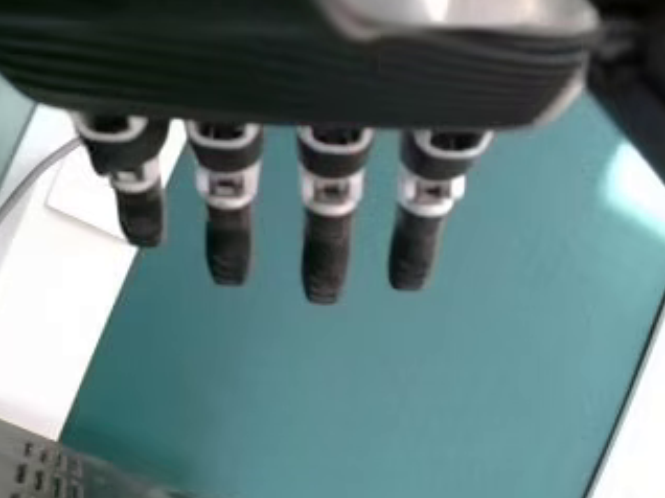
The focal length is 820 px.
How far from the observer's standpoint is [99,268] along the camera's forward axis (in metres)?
0.545

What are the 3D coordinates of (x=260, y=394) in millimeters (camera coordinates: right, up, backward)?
(-56, -114, -635)

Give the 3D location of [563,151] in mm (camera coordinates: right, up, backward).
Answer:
(220, 93, -762)

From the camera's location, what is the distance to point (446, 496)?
69.7 centimetres

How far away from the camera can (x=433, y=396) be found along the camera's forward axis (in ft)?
2.281

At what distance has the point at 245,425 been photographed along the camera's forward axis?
630 millimetres

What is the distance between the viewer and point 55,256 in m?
0.528

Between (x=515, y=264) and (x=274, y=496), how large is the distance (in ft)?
0.976

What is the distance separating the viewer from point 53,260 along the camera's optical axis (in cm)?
52.7

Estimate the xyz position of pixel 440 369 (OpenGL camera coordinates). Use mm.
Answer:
(93, -103, -699)

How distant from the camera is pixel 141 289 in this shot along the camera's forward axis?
1.967 feet

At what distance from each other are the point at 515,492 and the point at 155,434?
339 mm

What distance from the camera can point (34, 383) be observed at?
0.521 metres

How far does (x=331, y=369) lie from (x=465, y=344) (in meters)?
0.128

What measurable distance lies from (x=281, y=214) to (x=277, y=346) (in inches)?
4.10

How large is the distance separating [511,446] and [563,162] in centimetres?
27.0

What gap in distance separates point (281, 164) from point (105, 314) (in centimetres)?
18.3

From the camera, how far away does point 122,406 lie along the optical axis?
593 millimetres
